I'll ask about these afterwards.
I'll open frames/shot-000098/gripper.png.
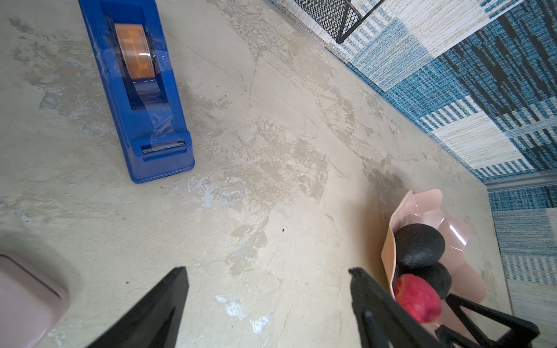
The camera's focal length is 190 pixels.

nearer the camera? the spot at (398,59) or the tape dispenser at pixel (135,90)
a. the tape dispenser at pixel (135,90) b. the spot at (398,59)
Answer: a
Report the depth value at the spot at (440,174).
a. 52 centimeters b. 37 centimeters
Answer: a
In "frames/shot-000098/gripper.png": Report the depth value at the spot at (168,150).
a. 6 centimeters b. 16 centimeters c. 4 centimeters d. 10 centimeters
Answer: b
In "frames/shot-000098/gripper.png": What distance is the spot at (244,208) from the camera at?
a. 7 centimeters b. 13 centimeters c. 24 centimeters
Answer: c
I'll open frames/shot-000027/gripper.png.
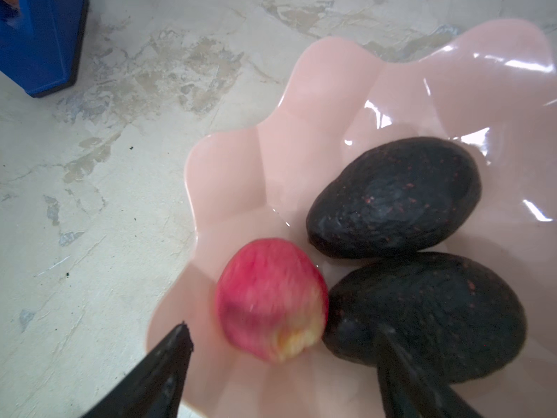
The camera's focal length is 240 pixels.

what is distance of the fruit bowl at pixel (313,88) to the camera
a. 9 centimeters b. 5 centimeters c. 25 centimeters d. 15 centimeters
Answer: d
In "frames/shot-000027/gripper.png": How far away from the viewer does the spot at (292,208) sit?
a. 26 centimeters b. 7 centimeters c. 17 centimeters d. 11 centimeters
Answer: c
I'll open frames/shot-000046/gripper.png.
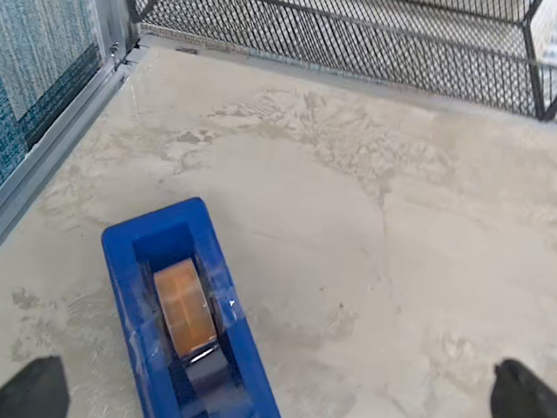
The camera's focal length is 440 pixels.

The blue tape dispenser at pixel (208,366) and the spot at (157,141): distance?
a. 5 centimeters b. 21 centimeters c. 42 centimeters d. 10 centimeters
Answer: b
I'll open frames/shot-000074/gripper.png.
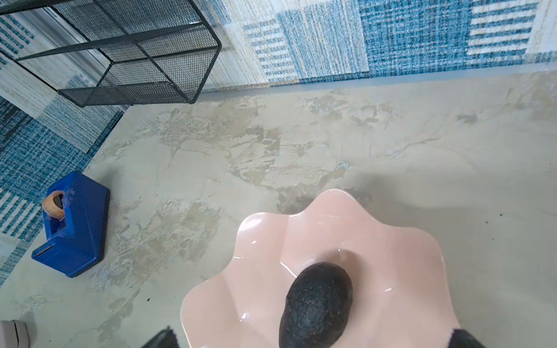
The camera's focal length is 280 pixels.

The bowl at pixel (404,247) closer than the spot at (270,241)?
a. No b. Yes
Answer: b
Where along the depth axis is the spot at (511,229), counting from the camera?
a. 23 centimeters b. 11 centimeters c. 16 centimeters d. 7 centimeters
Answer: a
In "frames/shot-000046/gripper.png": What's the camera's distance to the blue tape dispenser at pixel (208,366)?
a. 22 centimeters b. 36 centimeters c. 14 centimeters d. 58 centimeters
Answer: a
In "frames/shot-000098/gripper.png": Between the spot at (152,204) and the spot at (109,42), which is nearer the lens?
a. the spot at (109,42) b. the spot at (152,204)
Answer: a
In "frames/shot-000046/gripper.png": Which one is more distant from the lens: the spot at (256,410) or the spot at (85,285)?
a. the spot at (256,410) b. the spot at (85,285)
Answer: b
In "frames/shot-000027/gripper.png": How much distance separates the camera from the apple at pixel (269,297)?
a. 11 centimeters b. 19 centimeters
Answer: a
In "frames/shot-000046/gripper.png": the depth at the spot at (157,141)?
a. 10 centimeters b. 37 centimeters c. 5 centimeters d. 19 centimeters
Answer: b
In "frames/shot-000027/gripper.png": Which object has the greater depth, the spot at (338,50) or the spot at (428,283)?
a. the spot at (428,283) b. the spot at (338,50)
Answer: b
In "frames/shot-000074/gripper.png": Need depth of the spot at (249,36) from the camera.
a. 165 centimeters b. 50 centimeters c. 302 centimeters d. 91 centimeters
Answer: b
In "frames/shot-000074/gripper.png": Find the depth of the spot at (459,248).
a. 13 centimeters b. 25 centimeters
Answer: b
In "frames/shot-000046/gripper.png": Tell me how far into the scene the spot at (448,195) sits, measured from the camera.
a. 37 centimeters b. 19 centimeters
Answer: a
